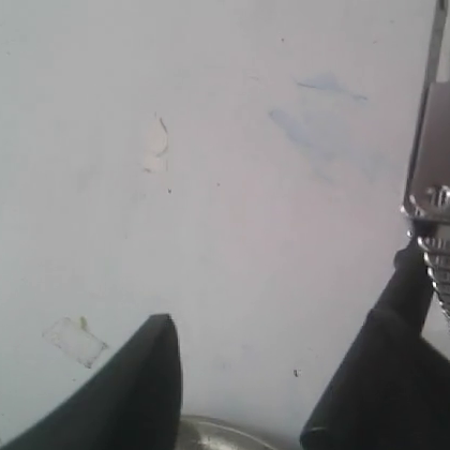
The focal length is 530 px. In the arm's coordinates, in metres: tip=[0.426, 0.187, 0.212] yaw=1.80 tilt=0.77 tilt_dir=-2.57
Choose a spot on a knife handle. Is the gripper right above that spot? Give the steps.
Knife handle: at (366, 387)
Where the gripper would land: (368, 414)
Gap right in the picture ≈ 0.025 m
Gap up in the picture ≈ -0.003 m
Picture right, in the arm's axes = (cos(yaw), sin(yaw)) = (cos(1.80), sin(1.80)) = (-0.227, 0.974)
Picture up, in the arm's axes = (-sin(yaw), cos(yaw)) = (-0.974, -0.227)
Move = gap right × picture right + gap up × picture up = 0.025 × (-0.227, 0.974) + (-0.003) × (-0.974, -0.227) = (-0.003, 0.025) m
Goal = tip + move = (0.426, 0.187) + (-0.003, 0.025) = (0.423, 0.212) m
Length of the move = √((-0.003)² + 0.025²) = 0.025 m
Lined up (within 0.02 m)? 0.025 ≥ 0.02, so no
